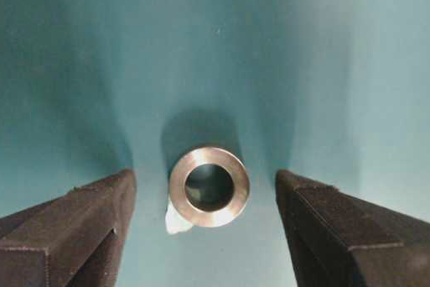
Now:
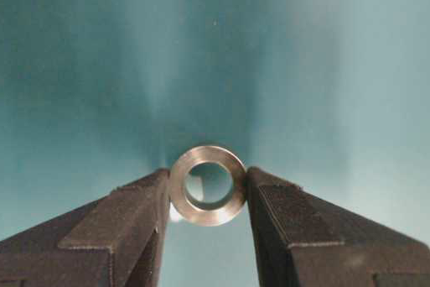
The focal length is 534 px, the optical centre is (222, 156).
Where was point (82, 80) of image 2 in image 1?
[80, 82]
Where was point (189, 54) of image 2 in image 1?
[193, 56]
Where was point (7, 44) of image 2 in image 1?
[1, 42]
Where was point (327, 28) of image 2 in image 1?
[336, 31]
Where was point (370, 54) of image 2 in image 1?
[380, 58]
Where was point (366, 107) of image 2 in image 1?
[375, 114]
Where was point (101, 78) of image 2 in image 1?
[100, 80]
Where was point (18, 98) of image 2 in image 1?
[12, 99]
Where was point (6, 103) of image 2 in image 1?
[0, 105]
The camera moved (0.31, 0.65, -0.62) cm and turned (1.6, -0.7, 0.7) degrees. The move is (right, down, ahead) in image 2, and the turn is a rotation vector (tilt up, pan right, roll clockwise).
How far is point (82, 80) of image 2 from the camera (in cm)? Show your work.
Match in image 1: (80, 82)
Lens distortion: small
With the camera's turn undone = (80, 82) rotated by (-1.6, 0.7, -0.7) degrees = (87, 99)
Shift in y = 99 - 80 = 19 px
Pixels from centre = 99 - 156 = -57 px
Depth = (focal length × move down - pixels from centre × move ahead) / shift = (534 × 0.65 - (-57) × (-0.62)) / 19 = (347.1 - 35.34) / 19 = 311.76 / 19 = 16.4 cm
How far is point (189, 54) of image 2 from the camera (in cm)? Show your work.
Match in image 1: (193, 56)
Lens distortion: small
With the camera's turn undone = (193, 56) rotated by (-1.6, 0.7, -0.7) degrees = (199, 72)
Shift in y = 72 - 54 = 18 px
Pixels from centre = 72 - 156 = -84 px
Depth = (focal length × move down - pixels from centre × move ahead) / shift = (534 × 0.65 - (-84) × (-0.62)) / 18 = (347.1 - 52.08) / 18 = 295.02 / 18 = 16.4 cm
